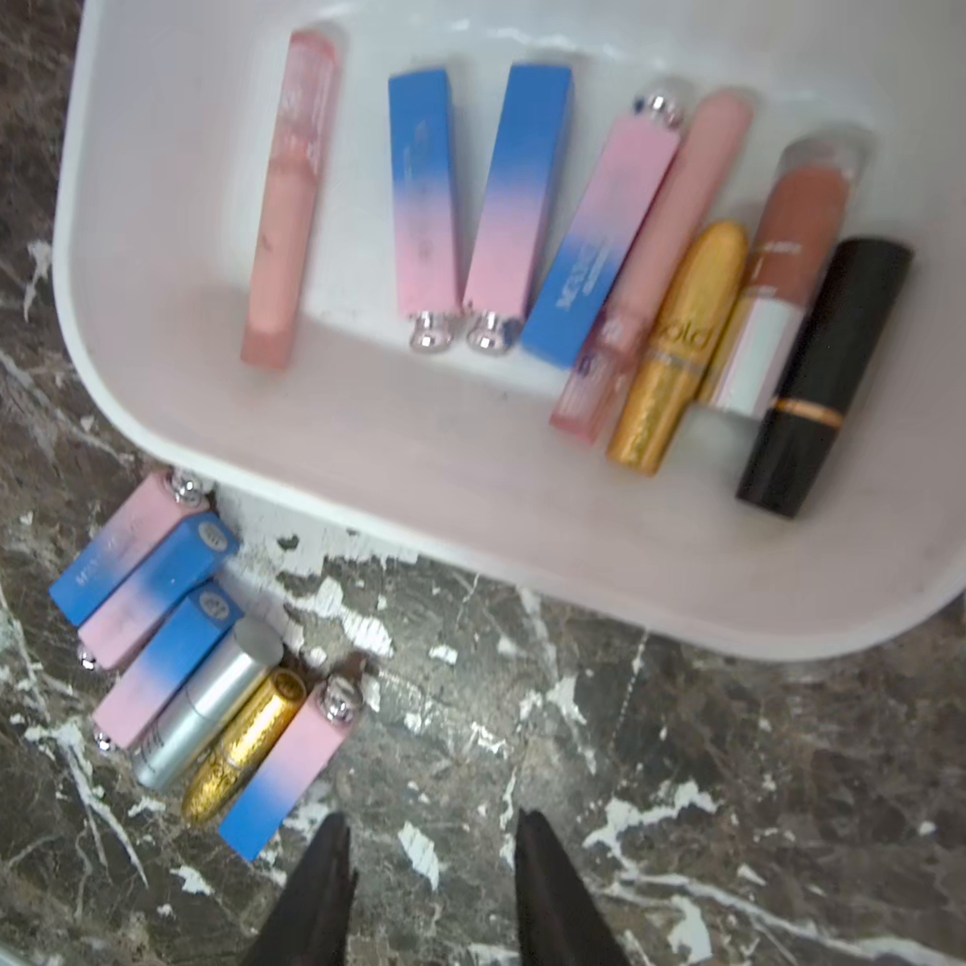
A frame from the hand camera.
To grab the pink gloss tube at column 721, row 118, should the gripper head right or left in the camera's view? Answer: Right.
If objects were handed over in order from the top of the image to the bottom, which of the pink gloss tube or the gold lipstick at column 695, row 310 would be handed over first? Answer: The pink gloss tube.
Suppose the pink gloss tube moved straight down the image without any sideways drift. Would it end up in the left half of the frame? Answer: No.
